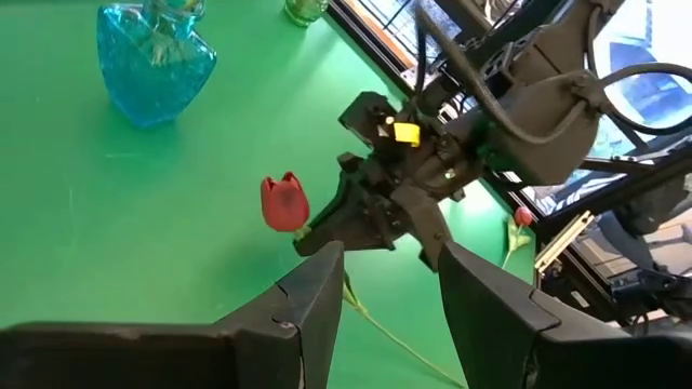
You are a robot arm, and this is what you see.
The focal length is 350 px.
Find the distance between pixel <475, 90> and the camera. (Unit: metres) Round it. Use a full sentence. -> From the viewpoint of this photo, pixel <475, 90> is 0.23 m away.
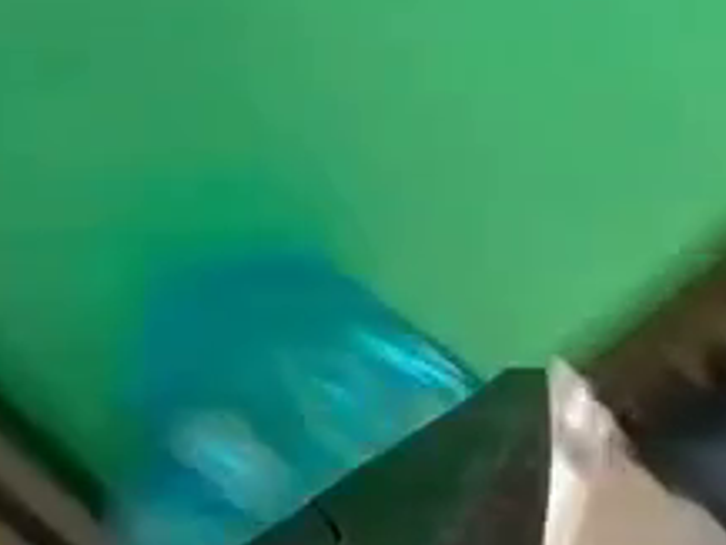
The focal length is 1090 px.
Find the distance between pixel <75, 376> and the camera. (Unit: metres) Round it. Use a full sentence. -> From the viewpoint of this photo, pixel <75, 376> is 0.27 m away.
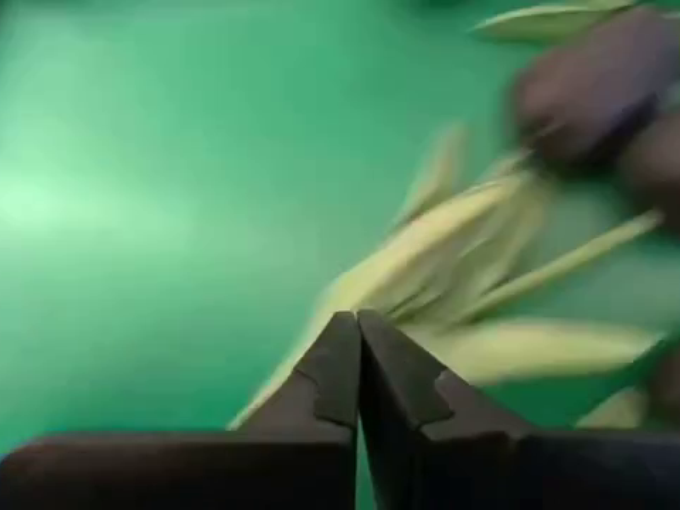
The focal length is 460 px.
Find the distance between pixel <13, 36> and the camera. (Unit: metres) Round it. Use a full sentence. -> From the viewpoint of this photo, pixel <13, 36> is 0.30 m away.
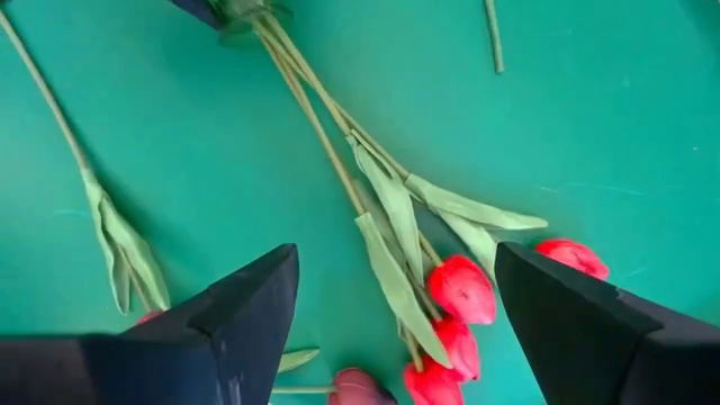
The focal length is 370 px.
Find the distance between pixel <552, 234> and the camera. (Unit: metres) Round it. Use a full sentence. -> From the viewpoint of this photo, pixel <552, 234> is 0.25 m away.
